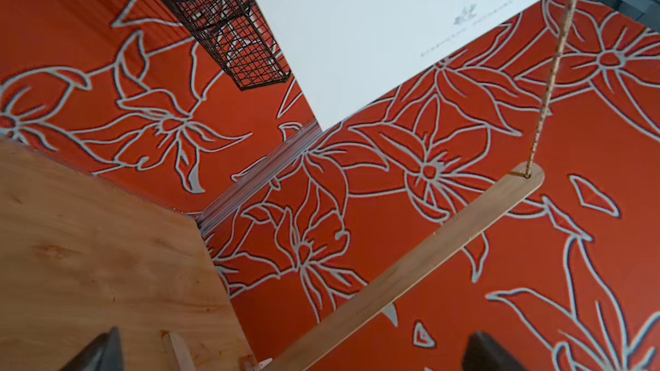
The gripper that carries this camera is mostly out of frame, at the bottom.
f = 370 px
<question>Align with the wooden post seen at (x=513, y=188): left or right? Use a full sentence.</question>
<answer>Relative to my fingers, the wooden post seen at (x=513, y=188) is on my right.</answer>
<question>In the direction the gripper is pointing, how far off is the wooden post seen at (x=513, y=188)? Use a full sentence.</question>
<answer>The approach depth from the fingertips to the wooden post seen at (x=513, y=188) is about 25.7 centimeters.</answer>
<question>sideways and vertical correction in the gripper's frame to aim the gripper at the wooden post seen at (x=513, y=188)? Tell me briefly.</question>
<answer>Shift 22.6 centimeters right and 12.4 centimeters down.</answer>
